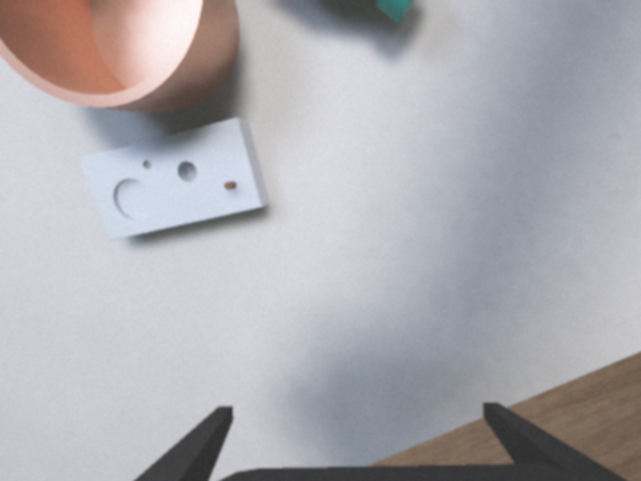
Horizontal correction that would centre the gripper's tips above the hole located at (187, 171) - 0.124 meters
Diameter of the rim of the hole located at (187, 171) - 0.012 meters
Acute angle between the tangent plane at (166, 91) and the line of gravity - 3°
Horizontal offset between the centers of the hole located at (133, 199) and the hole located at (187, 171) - 0.039 meters
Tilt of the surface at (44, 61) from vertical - 4°
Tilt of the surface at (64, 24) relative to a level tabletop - 83°
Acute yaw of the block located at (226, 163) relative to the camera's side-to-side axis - 13°
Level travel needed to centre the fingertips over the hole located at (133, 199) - 0.147 meters
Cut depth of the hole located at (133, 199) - 0.004 meters
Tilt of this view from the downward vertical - 14°
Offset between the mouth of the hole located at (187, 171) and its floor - 0.011 meters
